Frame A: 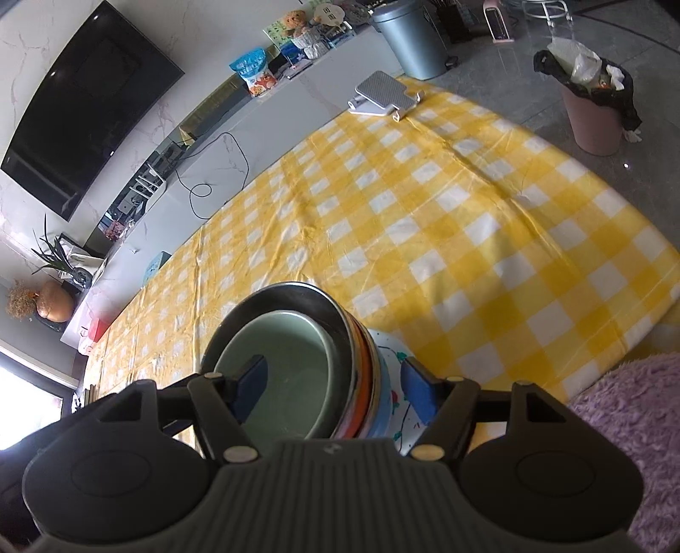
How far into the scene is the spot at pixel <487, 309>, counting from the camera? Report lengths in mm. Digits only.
237
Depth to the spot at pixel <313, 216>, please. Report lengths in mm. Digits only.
426
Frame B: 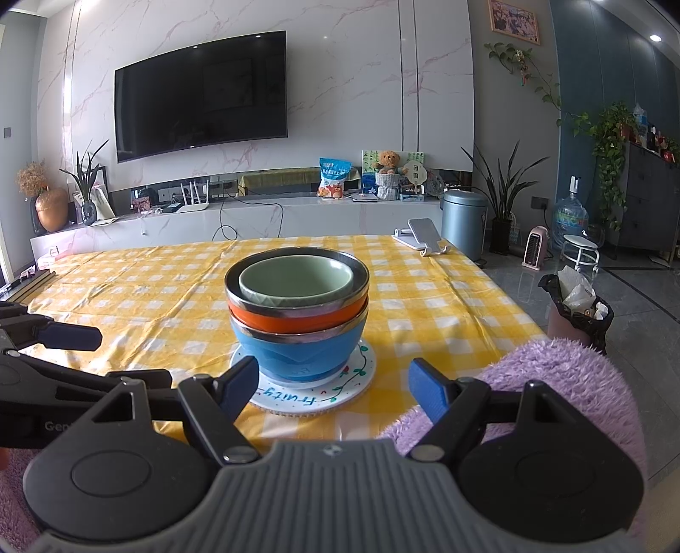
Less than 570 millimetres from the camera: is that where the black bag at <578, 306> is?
Nope.
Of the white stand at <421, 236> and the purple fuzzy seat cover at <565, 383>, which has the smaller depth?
purple fuzzy seat cover
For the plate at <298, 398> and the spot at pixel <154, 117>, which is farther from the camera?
spot at pixel <154, 117>
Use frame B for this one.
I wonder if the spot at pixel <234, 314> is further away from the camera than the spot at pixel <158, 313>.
Nope.
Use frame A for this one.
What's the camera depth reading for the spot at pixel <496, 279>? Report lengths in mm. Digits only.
243
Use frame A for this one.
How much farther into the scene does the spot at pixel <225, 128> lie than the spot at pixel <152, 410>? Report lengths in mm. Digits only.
1361
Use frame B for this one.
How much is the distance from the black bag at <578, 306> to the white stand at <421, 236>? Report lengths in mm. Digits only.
574
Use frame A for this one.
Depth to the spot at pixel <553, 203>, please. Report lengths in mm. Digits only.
241
